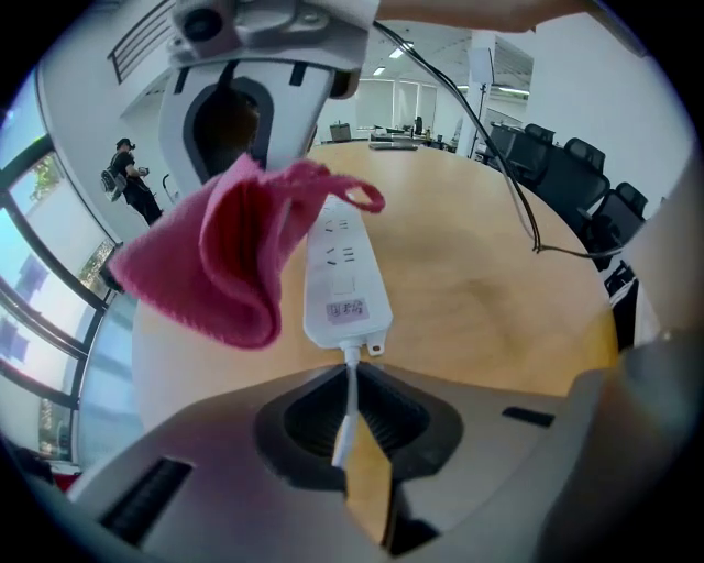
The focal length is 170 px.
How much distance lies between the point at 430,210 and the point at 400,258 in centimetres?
12.5

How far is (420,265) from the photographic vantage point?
0.176 meters

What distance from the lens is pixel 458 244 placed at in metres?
0.194

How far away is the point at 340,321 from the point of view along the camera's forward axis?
0.106m

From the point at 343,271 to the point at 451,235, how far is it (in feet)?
0.560

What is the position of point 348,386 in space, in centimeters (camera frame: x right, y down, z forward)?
(-0.3, 5.6, 7.9)

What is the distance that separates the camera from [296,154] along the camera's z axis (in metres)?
0.091

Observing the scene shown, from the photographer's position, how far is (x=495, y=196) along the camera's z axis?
0.927ft

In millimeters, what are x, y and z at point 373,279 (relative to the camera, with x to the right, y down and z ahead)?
(15, -1, 119)

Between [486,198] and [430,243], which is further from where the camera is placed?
[486,198]

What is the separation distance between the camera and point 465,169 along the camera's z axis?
37.5 cm

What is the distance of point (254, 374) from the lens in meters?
0.115

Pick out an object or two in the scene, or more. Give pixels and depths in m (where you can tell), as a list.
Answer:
- cloth [221,264]
- thin white cord [350,378]
- power strip [342,275]: 0.122 m

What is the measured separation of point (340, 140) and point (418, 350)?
5.371 m

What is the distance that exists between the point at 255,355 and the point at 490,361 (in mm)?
204

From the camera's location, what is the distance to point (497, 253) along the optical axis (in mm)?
185

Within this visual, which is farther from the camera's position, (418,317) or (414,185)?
(414,185)

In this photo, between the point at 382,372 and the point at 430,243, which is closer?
the point at 382,372
